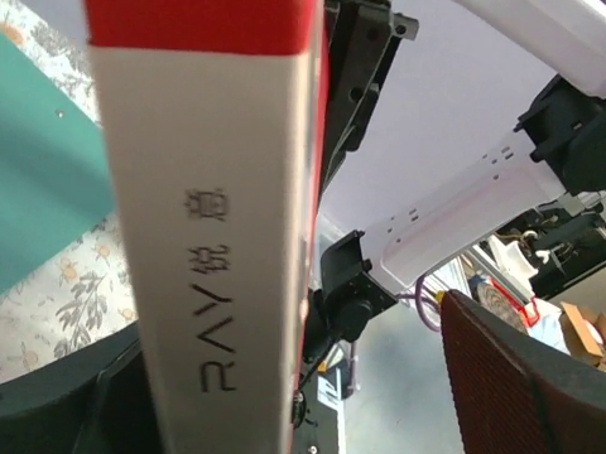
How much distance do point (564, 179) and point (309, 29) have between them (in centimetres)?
46.6

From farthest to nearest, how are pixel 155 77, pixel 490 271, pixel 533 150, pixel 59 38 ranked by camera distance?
pixel 490 271, pixel 59 38, pixel 533 150, pixel 155 77

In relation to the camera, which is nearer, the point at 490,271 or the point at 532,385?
the point at 532,385

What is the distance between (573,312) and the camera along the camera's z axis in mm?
3913

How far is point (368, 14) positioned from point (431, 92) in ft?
1.76

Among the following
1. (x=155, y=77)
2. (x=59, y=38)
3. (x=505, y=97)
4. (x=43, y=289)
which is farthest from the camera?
(x=505, y=97)

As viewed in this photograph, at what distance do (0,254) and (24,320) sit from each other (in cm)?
5.8

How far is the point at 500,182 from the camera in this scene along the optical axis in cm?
48.8

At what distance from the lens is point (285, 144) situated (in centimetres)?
6.1

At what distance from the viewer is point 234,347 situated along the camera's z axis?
81mm

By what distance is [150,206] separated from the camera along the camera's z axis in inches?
2.56

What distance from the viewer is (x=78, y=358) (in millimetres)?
95

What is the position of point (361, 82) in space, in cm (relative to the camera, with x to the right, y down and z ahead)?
(3.3, -8.0, 29.8)

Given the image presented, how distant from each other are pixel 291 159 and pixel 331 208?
0.85m

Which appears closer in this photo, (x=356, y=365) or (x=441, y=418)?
(x=356, y=365)

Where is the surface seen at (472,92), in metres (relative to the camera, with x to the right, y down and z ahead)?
(0.250, -0.198, 0.784)

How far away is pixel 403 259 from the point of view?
0.53m

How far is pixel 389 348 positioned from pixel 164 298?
2.510ft

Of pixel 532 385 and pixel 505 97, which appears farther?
pixel 505 97

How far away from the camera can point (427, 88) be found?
0.79 m

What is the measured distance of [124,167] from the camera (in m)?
0.06

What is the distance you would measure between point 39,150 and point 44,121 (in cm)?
4.1

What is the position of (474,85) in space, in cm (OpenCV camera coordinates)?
(25.0, -20.7, 77.7)
